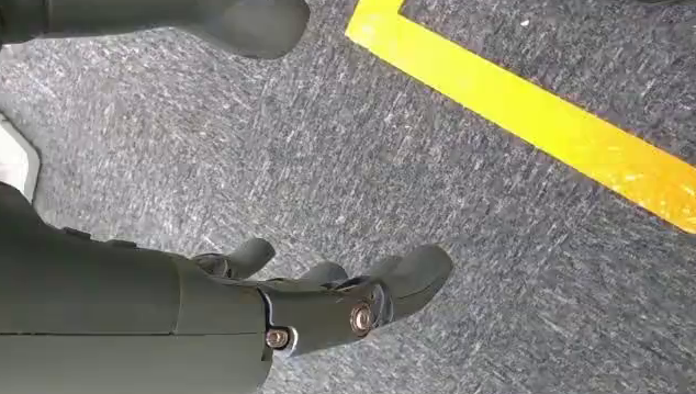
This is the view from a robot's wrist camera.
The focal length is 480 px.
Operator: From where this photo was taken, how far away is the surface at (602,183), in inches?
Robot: 22.8 inches
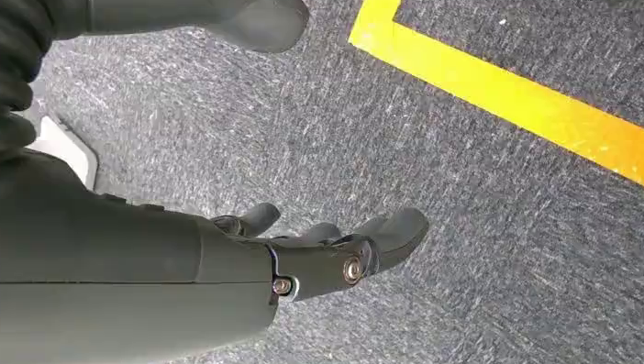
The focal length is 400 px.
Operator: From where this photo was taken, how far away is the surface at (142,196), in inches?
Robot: 42.5 inches
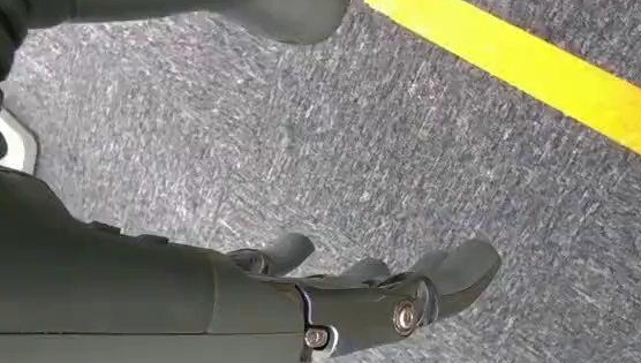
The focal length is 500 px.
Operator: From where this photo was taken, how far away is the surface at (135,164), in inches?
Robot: 40.2 inches
